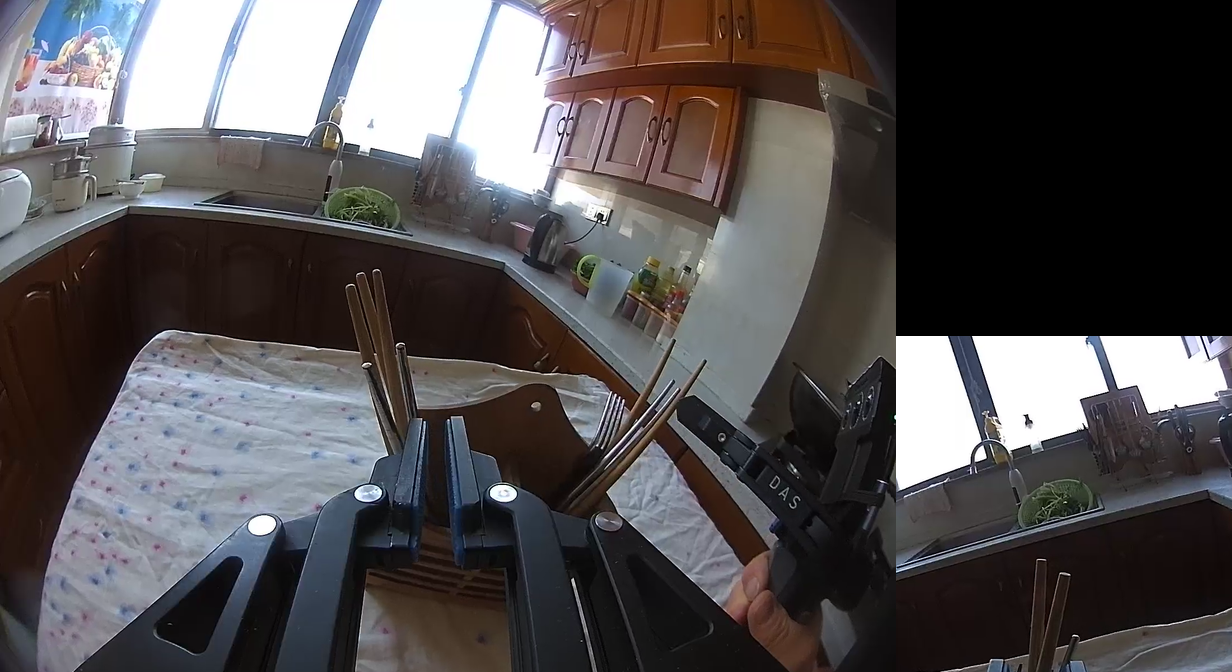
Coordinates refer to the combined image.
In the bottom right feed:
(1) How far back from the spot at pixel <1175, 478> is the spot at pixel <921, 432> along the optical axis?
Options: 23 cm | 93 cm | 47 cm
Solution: 47 cm
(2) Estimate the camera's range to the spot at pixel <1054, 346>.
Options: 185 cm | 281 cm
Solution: 185 cm
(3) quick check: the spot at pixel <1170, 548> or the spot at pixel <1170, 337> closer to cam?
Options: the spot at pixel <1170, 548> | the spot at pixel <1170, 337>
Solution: the spot at pixel <1170, 548>
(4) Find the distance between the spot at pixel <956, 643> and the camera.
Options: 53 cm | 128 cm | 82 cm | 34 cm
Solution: 128 cm
